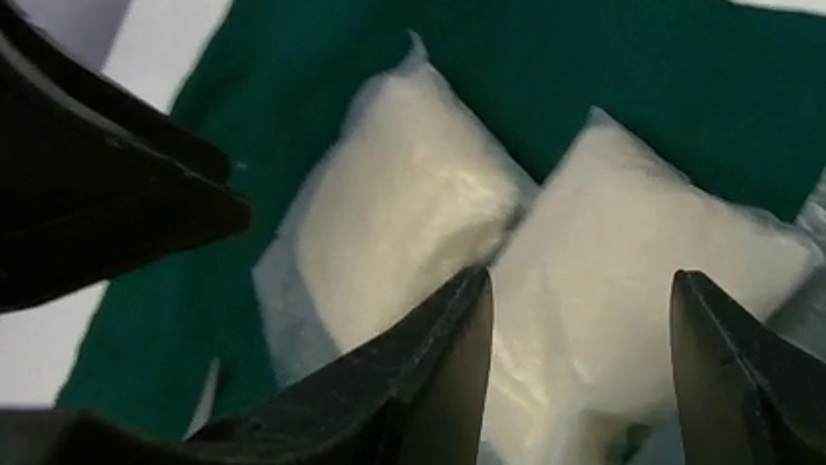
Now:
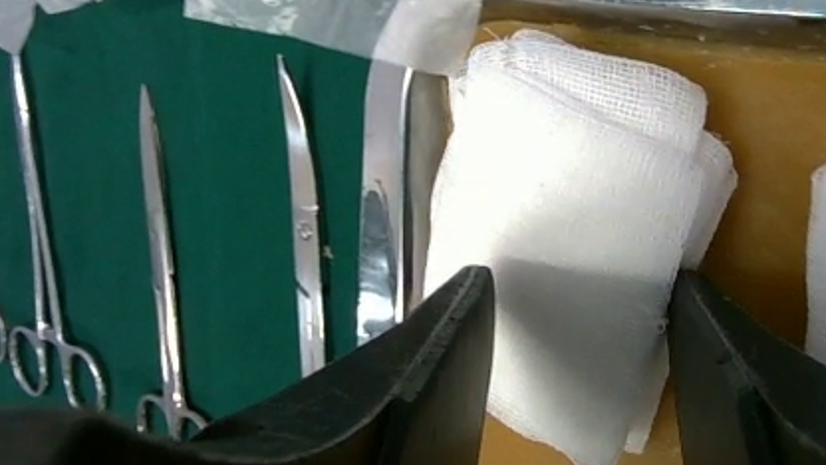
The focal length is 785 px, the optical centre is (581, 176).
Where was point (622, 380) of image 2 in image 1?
out of view
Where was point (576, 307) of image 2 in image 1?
out of view
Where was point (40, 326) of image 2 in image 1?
out of view
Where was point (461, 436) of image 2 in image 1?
on the gripper
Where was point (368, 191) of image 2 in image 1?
out of view
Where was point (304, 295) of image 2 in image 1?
out of view
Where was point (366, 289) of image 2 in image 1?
out of view
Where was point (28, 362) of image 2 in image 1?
out of view
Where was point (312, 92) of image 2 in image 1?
out of view
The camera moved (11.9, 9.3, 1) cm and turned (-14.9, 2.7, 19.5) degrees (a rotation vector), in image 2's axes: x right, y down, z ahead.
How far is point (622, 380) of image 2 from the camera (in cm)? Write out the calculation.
Same point in image 1: out of view, so can't triangulate
Depth by eye ≈ 14.5 cm
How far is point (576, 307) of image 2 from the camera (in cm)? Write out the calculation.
Same point in image 1: out of view, so can't triangulate
Depth by eye ≈ 14.5 cm
